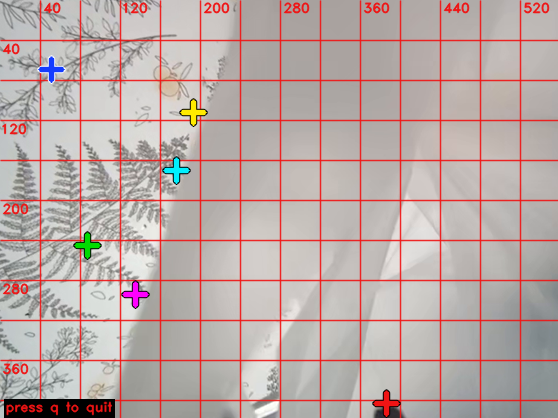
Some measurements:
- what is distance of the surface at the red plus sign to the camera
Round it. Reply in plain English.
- About 35 cm from the camera.
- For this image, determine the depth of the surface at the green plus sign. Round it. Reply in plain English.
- About 28 cm.
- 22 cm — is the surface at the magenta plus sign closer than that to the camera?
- no
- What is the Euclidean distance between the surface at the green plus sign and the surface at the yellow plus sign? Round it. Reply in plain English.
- About 9 cm.
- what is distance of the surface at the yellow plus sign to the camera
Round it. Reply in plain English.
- Close to 27 cm.
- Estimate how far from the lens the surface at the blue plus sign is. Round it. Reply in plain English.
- Roughly 24 cm from the viewpoint.
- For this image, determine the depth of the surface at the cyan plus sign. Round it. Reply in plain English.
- Around 28 cm.
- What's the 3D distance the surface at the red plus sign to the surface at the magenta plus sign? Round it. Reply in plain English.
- My estimate is 18 cm.
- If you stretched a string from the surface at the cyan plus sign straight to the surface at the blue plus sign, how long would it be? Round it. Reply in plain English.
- That's roughly 8 cm.
